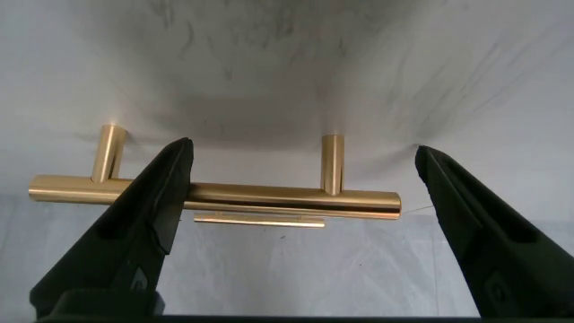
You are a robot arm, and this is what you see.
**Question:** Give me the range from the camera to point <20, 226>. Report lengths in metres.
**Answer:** approx. 0.516 m

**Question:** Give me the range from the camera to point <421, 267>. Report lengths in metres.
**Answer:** approx. 0.473 m

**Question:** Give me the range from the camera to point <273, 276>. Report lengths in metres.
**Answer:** approx. 0.481 m

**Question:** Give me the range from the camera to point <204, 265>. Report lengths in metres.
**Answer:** approx. 0.491 m

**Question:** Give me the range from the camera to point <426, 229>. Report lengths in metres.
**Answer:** approx. 0.489 m

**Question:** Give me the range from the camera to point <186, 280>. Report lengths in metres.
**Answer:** approx. 0.486 m

